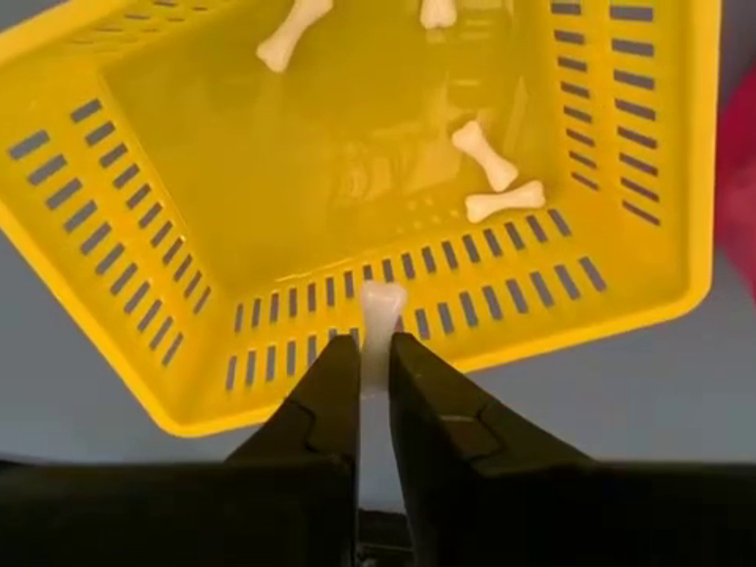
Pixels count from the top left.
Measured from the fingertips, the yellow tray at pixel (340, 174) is 3 inches away.
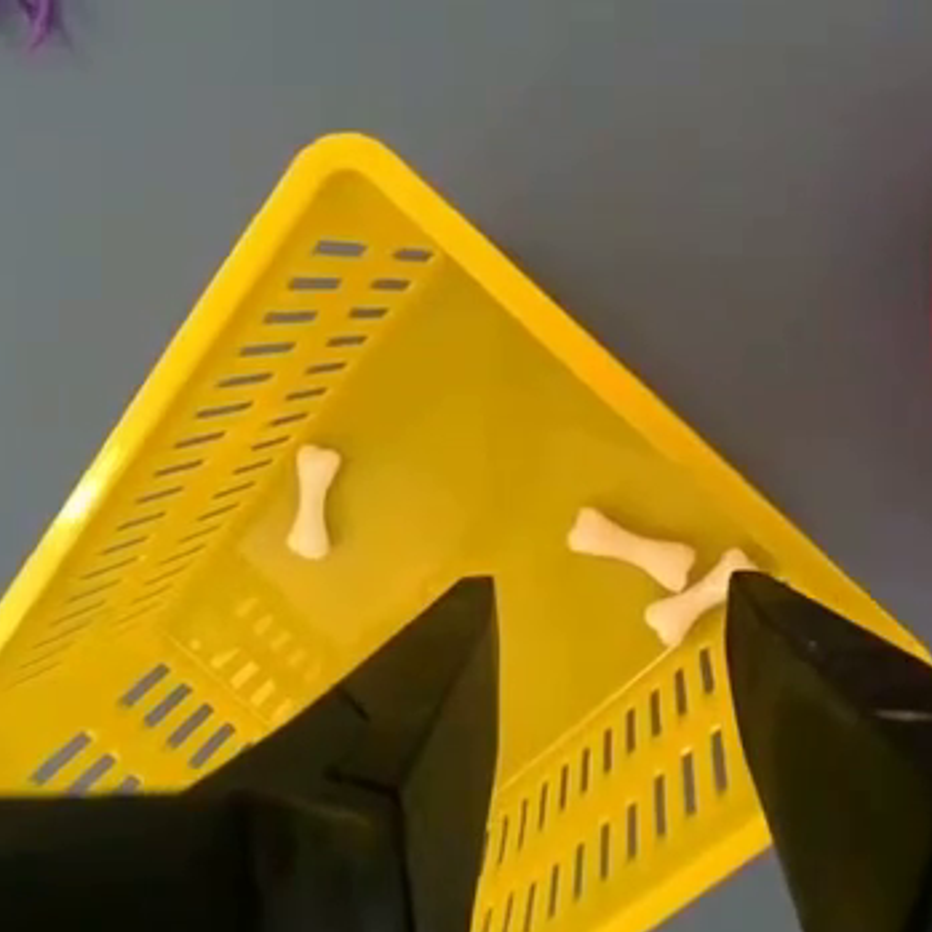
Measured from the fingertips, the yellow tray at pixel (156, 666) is 5 inches away.
